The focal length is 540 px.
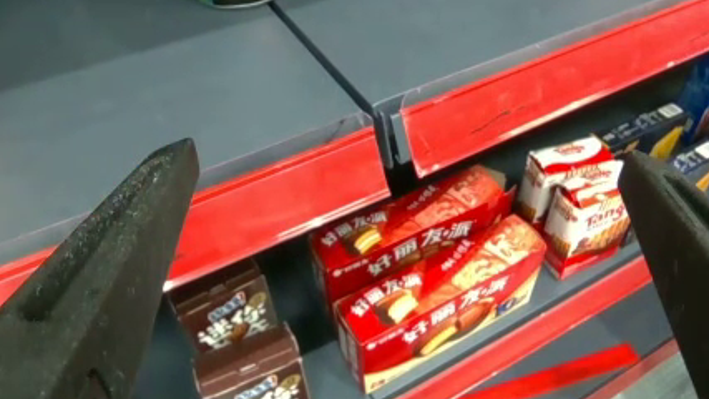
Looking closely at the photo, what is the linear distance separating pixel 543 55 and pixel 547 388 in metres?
0.838

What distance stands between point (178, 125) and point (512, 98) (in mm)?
196

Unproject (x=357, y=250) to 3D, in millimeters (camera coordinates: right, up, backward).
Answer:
(3, -56, -615)

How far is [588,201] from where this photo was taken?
0.624 meters

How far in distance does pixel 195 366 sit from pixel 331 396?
185 millimetres

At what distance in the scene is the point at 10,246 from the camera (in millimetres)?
246

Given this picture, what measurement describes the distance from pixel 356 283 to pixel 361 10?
0.333 metres

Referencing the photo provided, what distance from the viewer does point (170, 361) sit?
647 mm

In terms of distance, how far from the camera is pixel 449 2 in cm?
37.5

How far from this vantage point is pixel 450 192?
2.174 feet

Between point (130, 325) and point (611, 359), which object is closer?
point (130, 325)

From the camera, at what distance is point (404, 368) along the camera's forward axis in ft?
2.022

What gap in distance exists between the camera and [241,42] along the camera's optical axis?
0.358 metres

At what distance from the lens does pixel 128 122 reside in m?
0.304

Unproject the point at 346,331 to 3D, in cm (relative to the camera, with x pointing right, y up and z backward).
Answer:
(-0.9, -13.3, -56.2)

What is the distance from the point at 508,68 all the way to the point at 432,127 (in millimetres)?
64

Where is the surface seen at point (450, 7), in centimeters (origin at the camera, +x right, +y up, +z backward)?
(6.4, 12.9, -37.0)

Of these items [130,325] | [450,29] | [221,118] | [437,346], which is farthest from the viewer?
[437,346]

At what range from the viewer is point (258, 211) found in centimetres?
28.4

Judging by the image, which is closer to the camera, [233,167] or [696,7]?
[233,167]

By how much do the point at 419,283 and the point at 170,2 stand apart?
0.354 meters

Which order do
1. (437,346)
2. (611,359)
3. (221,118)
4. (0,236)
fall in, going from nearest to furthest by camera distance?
(0,236)
(221,118)
(437,346)
(611,359)

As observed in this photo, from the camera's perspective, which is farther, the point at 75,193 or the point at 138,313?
the point at 75,193
